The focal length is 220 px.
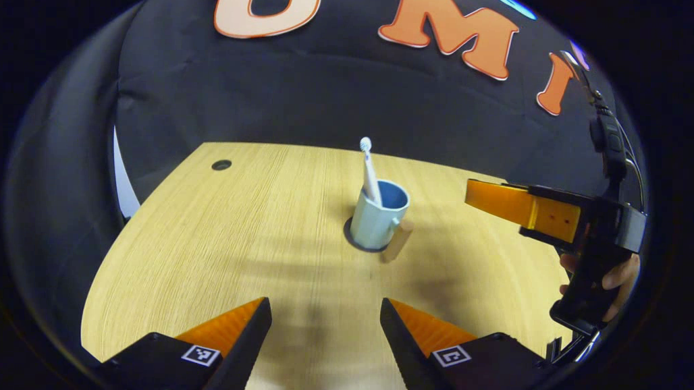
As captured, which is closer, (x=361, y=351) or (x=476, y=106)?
(x=361, y=351)

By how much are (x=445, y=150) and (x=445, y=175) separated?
2.91 inches

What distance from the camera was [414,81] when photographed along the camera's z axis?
0.382m

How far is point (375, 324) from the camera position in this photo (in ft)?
0.686

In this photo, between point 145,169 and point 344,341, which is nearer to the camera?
point 344,341

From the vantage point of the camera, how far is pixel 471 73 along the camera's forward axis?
356 millimetres

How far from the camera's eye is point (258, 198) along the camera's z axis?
1.156 feet

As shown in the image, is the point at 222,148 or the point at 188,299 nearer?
the point at 188,299

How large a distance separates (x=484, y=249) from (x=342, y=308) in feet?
0.957

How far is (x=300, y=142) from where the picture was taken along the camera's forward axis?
0.497 meters

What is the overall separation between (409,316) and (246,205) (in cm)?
31.5

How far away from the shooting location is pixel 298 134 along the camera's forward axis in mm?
485

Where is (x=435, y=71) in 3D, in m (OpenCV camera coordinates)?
(0.196, -0.302, 0.362)

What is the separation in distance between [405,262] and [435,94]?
0.396m

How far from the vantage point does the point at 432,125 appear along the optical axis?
45.7 cm

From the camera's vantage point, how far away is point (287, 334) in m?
0.185

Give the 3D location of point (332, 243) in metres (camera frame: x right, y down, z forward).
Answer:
(-0.020, 0.080, 0.302)

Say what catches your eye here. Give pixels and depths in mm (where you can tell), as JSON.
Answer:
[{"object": "wooden handle", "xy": [398, 240]}, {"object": "pale blue cup", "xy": [375, 223]}, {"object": "white toothbrush", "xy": [368, 169]}, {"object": "dark round coaster", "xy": [349, 236]}, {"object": "wooden desk", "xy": [246, 233], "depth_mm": 290}]
